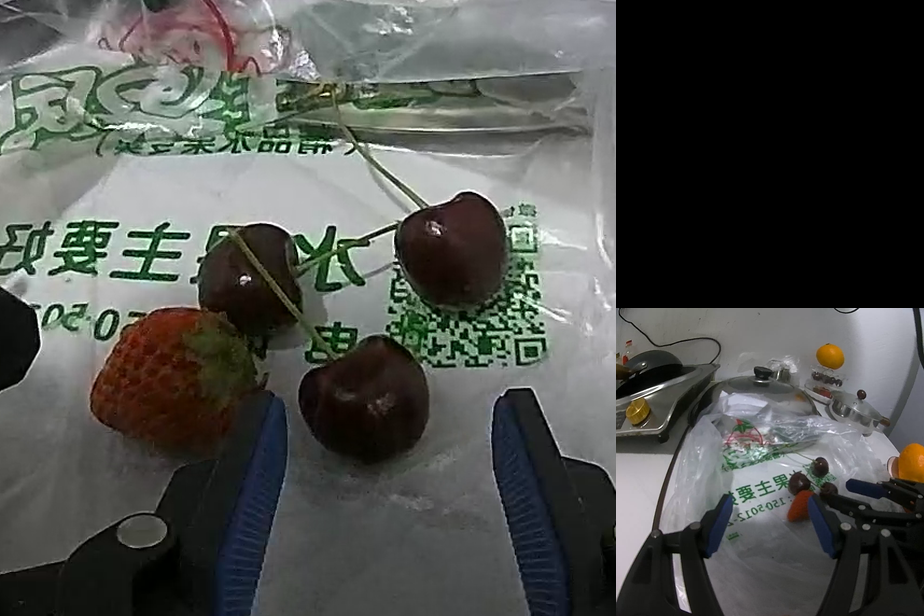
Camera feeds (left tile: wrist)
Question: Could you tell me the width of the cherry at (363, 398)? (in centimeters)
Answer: 2.7 centimetres

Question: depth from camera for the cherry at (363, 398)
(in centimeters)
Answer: 13.1 centimetres

